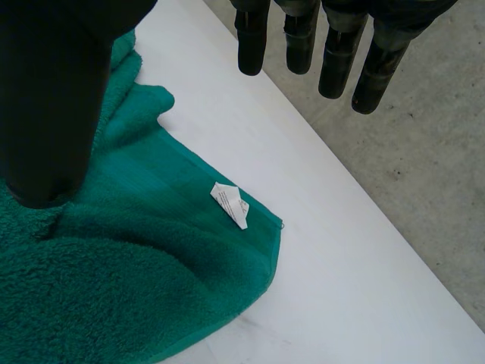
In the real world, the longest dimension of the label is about 48mm.
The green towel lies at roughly 157mm from the camera.
